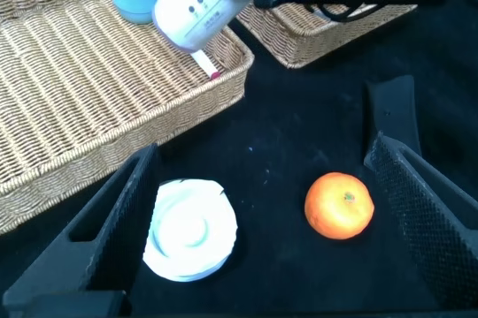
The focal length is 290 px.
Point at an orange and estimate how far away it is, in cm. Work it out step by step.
Location: (339, 206)
Edges: (308, 191), (369, 221)
Size in the image = sqrt((369 - 308)**2 + (221 - 191)**2) = 68 px
Physical size ~ 7.3 cm
Distance = focal length * physical size / size in the image = 290 * 7.3 / 68 = 31.1 cm
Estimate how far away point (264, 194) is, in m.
0.348
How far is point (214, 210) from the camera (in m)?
0.299
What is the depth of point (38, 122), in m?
0.335
